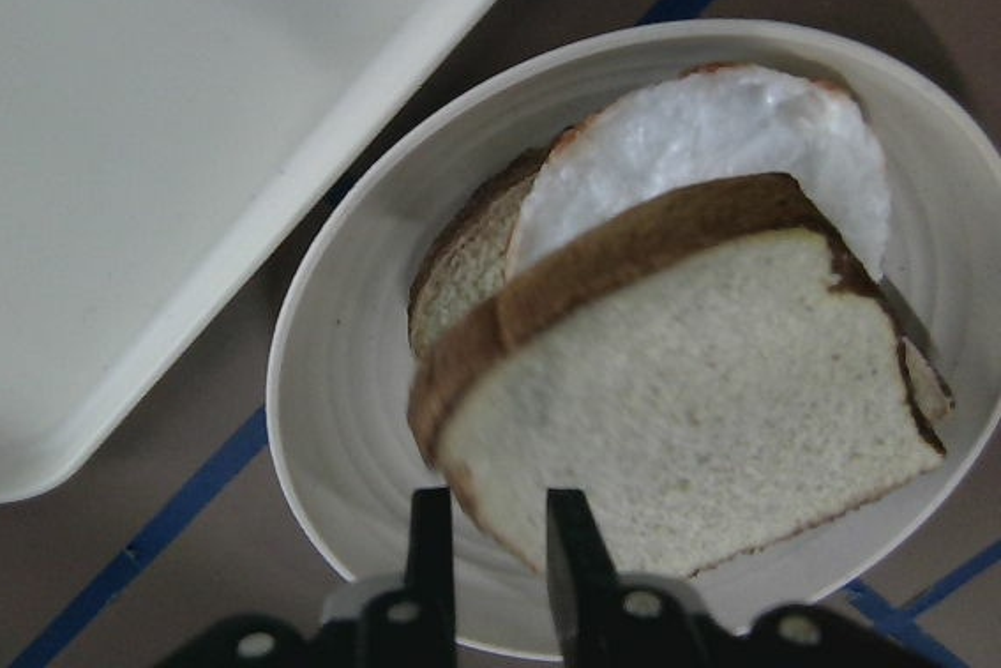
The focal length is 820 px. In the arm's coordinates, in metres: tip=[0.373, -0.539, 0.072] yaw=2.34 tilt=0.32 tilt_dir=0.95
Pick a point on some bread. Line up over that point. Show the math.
Bread: pixel (696, 366)
Spot straight below the gripper: (482, 441)
Gap right in the image ≈ 0.044 m
Gap up in the image ≈ 0.023 m
Image right, in the arm's axes = (cos(yaw), sin(yaw)) = (cos(2.34), sin(2.34)) = (-0.696, 0.718)
Image up, in the arm's axes = (-sin(yaw), cos(yaw)) = (-0.718, -0.696)
Move = gap right · image right + gap up · image up = 0.044 · (-0.696, 0.718) + 0.023 · (-0.718, -0.696) = (-0.047, 0.016) m
Target = tip + move = (0.373, -0.539) + (-0.047, 0.016) = (0.326, -0.523) m
Length of the move = √((-0.047)² + 0.016²) = 0.050 m
Already lined up (within 0.02 m)? 0.050 ≥ 0.02, so no
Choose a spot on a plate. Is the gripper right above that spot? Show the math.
Plate: pixel (348, 463)
Spot straight below the gripper: (482, 441)
Gap right in the image ≈ -0.035 m
Gap up in the image ≈ -0.030 m
Image right, in the arm's axes = (cos(yaw), sin(yaw)) = (cos(2.34), sin(2.34)) = (-0.696, 0.718)
Image up, in the arm's axes = (-sin(yaw), cos(yaw)) = (-0.718, -0.696)
Move = gap right · image right + gap up · image up = -0.035 · (-0.696, 0.718) + (-0.030) · (-0.718, -0.696) = (0.046, -0.004) m
Target = tip + move = (0.373, -0.539) + (0.046, -0.004) = (0.419, -0.543) m
Length of the move = √(0.046² + (-0.004)²) = 0.046 m
Lined up (within 0.02 m)? 0.046 ≥ 0.02, so no
